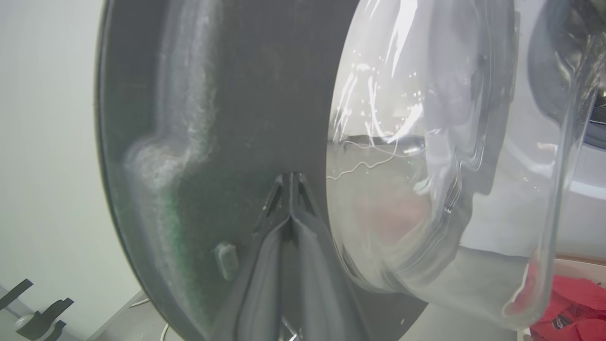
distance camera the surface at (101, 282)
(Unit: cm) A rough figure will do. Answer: Measured from the camera, the surface at (101, 282) is 66 cm away.
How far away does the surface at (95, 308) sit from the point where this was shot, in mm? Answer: In this image, the depth of the surface at (95, 308) is roughly 651 mm.
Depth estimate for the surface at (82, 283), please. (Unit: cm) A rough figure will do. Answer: From the viewpoint of this photo, the surface at (82, 283) is 62 cm away.
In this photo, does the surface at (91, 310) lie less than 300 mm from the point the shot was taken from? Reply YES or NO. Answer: NO.
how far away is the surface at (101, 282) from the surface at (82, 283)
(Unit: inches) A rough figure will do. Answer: The real-world distance between the surface at (82, 283) and the surface at (101, 282) is approximately 2 in.
